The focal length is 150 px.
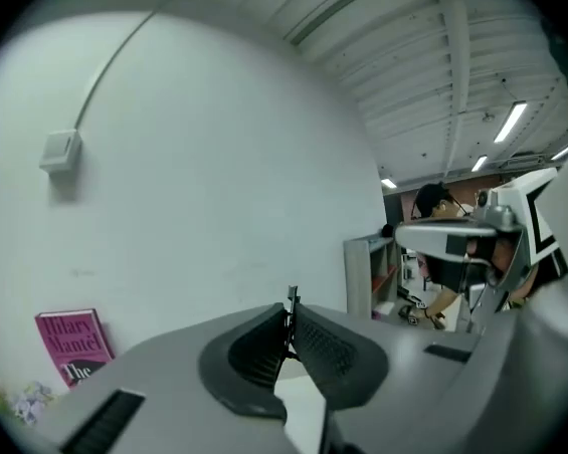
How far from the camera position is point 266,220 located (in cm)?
47.0

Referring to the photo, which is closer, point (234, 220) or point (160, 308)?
point (160, 308)

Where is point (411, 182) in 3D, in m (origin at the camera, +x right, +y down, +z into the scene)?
(4.037, -1.454, 3.870)

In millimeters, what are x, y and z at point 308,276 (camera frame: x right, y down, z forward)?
(92, 190, 556)

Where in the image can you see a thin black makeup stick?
(292, 300)

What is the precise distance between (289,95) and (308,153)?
1.069 feet

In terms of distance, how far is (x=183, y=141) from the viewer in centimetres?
32.6

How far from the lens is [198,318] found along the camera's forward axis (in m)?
0.307

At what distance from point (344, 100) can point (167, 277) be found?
5.745 ft

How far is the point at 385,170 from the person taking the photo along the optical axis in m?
3.396

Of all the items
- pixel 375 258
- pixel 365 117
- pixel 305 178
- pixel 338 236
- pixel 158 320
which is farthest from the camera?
pixel 365 117

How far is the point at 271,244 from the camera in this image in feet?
1.548

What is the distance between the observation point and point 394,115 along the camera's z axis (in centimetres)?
152.8

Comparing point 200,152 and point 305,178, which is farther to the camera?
point 305,178

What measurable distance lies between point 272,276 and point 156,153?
18.47 inches

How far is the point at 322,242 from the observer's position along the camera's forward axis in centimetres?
63.2

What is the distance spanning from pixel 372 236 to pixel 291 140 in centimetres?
86.6

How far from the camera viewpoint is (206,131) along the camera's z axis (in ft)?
1.206
